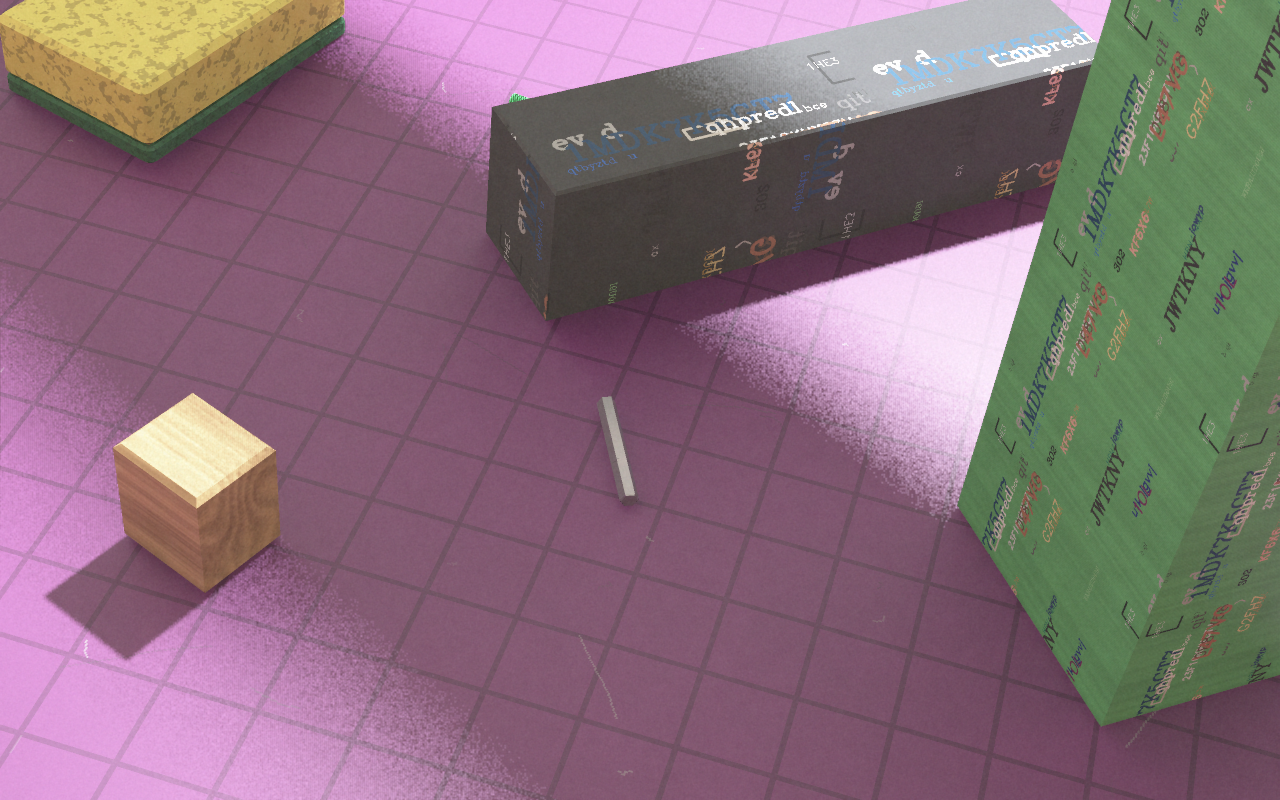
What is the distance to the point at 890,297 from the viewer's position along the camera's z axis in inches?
22.12

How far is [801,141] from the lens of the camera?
53.9 cm

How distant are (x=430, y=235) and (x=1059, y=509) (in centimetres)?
20.3

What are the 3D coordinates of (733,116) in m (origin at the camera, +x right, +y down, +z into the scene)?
(0.026, -0.078, 0.540)

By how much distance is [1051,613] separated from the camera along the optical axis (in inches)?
18.51

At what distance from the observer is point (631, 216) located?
52.8 centimetres

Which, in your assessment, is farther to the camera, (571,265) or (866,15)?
(866,15)

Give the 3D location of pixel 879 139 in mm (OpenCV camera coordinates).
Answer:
(67, -73, 554)

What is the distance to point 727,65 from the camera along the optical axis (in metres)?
0.556

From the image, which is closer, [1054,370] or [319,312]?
[1054,370]

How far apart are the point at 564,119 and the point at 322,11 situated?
0.120m

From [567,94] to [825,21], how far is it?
0.151 metres

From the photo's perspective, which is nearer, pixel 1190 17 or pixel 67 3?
pixel 1190 17

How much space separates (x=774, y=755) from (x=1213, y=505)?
113 mm

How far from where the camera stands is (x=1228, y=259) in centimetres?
37.9

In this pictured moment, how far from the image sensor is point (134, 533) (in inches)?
18.47

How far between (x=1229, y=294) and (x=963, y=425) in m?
0.152

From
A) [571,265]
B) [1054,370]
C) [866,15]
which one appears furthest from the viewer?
[866,15]

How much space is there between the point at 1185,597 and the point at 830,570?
91mm

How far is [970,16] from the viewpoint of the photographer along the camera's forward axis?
0.586 meters

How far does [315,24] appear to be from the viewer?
2.005 feet

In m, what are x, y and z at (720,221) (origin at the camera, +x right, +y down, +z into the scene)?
(0.022, -0.049, 0.546)

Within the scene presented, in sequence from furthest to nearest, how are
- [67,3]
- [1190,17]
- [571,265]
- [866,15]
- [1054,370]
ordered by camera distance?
1. [866,15]
2. [67,3]
3. [571,265]
4. [1054,370]
5. [1190,17]
